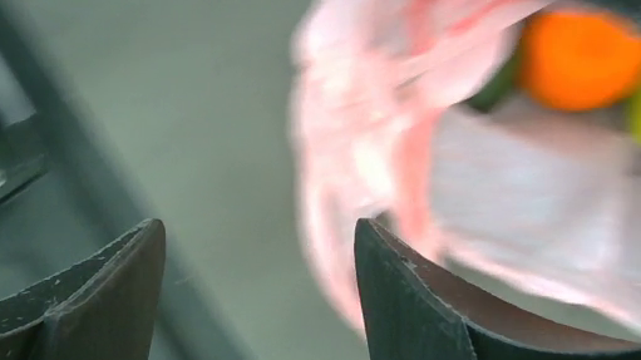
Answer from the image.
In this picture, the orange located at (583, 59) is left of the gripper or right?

Hmm, right.

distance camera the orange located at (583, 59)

Somewhere near 309 mm.

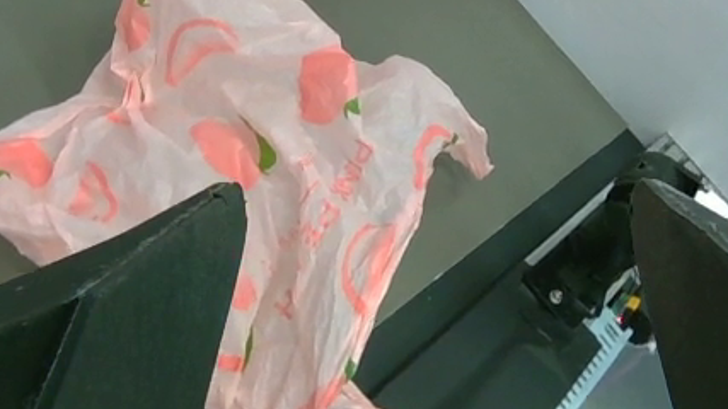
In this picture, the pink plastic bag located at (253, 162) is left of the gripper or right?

Hmm, left.

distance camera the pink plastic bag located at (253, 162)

Somewhere near 454 mm.

